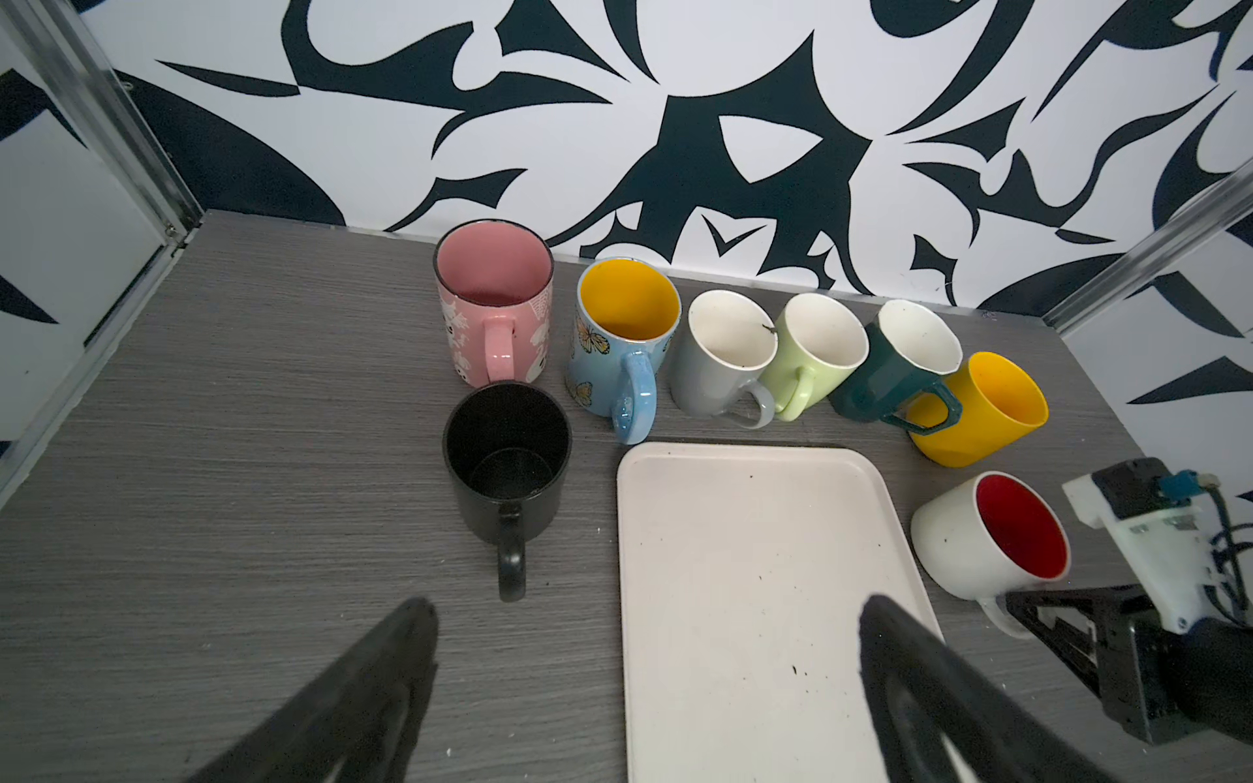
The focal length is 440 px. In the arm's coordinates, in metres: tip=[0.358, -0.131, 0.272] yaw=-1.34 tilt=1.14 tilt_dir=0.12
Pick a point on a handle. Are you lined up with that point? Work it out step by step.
Handle: at (511, 545)
Going straight down, the gripper lands at: (550, 703)
Gap right in the picture ≈ -0.037 m
Gap up in the picture ≈ 0.068 m
Picture right, in the arm's axes = (cos(yaw), sin(yaw)) = (cos(-1.34), sin(-1.34)) = (0.229, -0.973)
Picture up, in the arm's axes = (-sin(yaw), cos(yaw)) = (0.973, 0.229)
Move = gap right × picture right + gap up × picture up = -0.037 × (0.229, -0.973) + 0.068 × (0.973, 0.229) = (0.058, 0.052) m
Goal = tip + move = (0.358, -0.131) + (0.058, 0.052) = (0.416, -0.079) m
Length of the move = √(0.058² + 0.052²) = 0.078 m
Lined up (within 0.02 m)? 0.078 ≥ 0.02, so no
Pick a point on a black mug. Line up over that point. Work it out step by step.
Black mug: at (506, 433)
Going straight down, the gripper lands at: (550, 703)
Gap right in the picture ≈ -0.057 m
Gap up in the picture ≈ 0.164 m
Picture right, in the arm's axes = (cos(yaw), sin(yaw)) = (cos(-1.34), sin(-1.34)) = (0.229, -0.973)
Picture up, in the arm's axes = (-sin(yaw), cos(yaw)) = (0.973, 0.229)
Move = gap right × picture right + gap up × picture up = -0.057 × (0.229, -0.973) + 0.164 × (0.973, 0.229) = (0.147, 0.093) m
Goal = tip + move = (0.358, -0.131) + (0.147, 0.093) = (0.505, -0.038) m
Length of the move = √(0.147² + 0.093²) = 0.174 m
Lined up before the move (within 0.02 m)? 0.174 ≥ 0.02, so no
